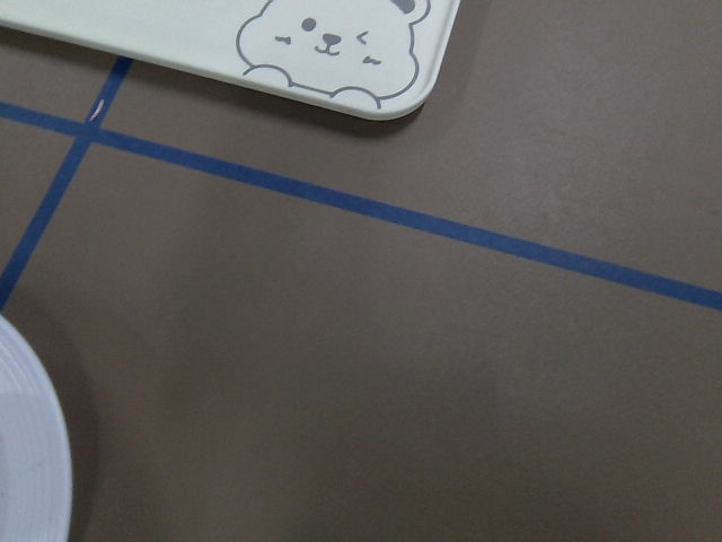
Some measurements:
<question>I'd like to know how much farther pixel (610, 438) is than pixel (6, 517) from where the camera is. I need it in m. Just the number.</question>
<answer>0.036</answer>
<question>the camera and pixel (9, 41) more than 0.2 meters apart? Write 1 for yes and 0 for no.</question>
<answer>1</answer>
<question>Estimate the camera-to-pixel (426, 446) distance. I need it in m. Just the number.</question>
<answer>0.252</answer>
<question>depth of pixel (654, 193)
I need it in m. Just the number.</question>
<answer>0.292</answer>
